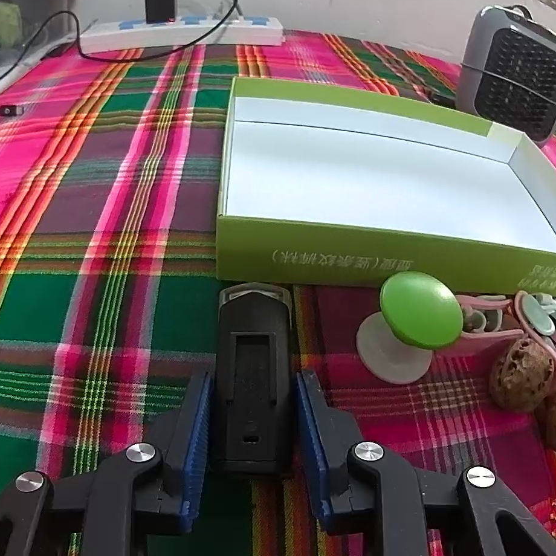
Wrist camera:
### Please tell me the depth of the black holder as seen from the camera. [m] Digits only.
0.11

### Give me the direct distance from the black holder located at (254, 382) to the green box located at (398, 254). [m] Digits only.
0.08

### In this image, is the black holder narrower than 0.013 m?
No.

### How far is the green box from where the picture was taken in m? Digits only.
0.14

